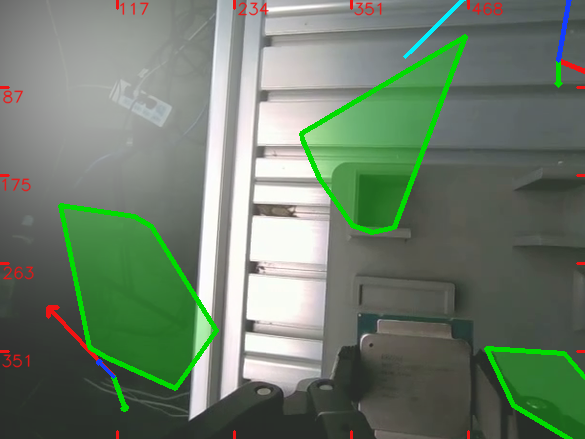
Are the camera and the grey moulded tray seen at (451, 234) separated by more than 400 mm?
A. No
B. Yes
A
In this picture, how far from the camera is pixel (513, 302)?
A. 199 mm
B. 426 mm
A
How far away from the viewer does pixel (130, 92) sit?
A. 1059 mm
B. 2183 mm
A
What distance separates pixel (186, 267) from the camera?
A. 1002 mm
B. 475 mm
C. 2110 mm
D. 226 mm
A
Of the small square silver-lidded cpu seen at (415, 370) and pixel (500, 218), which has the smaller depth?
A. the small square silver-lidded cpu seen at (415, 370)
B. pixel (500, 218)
A
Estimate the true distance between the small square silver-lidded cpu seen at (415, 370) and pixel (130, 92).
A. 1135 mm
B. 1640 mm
A
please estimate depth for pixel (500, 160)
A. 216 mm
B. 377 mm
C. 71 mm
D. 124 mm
A
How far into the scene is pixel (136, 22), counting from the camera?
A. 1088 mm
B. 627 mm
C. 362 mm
A
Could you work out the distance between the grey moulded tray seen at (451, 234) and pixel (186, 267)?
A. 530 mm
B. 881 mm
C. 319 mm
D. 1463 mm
B
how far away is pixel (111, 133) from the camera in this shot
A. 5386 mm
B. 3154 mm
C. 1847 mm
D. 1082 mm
D
